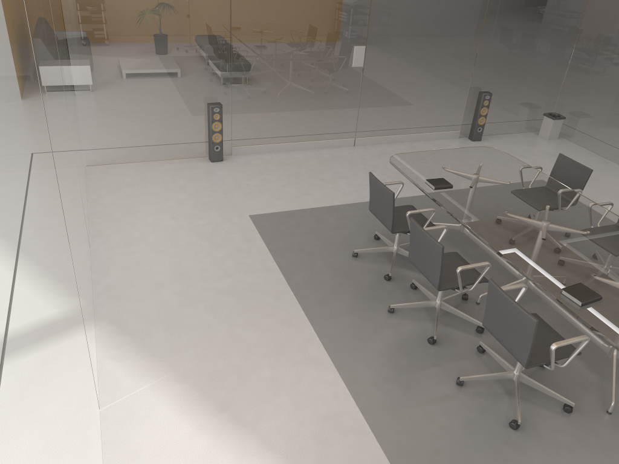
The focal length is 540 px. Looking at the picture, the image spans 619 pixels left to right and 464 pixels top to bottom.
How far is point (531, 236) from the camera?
13.0 ft

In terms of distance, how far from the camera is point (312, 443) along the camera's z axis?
3.13 meters

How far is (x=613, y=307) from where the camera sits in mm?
3272

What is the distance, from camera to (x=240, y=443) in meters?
3.10

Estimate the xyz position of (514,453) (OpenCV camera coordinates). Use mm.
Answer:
(1211, 1307, 3164)

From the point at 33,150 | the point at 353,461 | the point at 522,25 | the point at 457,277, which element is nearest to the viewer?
the point at 33,150

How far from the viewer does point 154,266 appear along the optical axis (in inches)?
179

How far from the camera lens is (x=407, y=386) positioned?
3561 mm

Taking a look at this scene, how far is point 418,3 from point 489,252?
3.52 metres

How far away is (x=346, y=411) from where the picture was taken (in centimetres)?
336

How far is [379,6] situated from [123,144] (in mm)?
3482

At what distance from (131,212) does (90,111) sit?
1434mm

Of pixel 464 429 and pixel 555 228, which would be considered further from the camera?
pixel 555 228

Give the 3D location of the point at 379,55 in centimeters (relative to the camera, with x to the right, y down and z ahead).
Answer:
(89, -224, 681)

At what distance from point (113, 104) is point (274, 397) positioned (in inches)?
160

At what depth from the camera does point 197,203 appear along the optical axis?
5.59 m

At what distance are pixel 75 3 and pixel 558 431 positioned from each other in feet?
18.4

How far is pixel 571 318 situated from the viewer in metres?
4.08

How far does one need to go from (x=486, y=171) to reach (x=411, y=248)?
1.47m

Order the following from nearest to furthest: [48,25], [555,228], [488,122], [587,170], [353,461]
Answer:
1. [353,461]
2. [48,25]
3. [555,228]
4. [587,170]
5. [488,122]

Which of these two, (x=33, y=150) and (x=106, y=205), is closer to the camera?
(x=33, y=150)

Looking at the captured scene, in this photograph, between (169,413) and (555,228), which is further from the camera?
(555,228)

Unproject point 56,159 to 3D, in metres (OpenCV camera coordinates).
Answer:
(-1.21, -0.35, 2.55)
